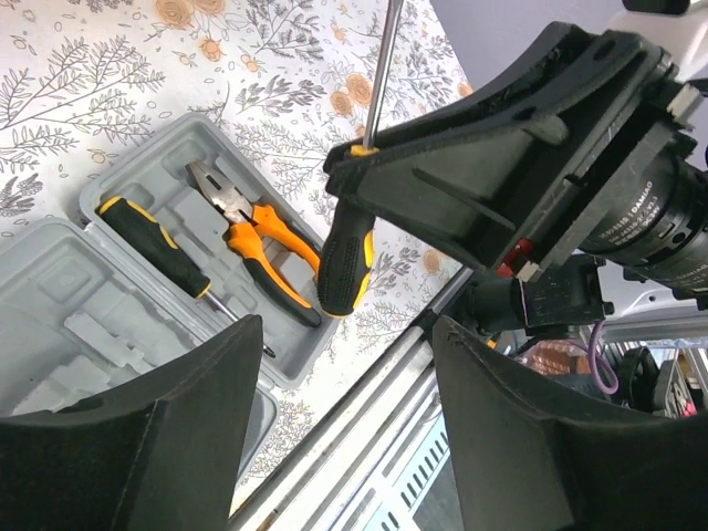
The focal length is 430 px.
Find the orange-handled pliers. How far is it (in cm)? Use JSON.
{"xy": [257, 221], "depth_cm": 33.5}
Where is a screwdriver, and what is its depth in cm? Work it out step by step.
Location: (136, 226)
Opposite edges: (161, 271), (181, 249)
Apparent size = sqrt((181 - 161)^2 + (271 - 249)^2) = 30 px
Physical size ≈ 2.0 cm
Depth = focal length * physical size / apparent size = 430 * 2.0 / 30 = 28.7 cm
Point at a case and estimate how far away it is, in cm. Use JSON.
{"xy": [92, 318], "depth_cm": 25.8}
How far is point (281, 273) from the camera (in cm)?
34.6
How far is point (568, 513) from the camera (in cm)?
6.3
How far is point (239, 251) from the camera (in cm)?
32.8
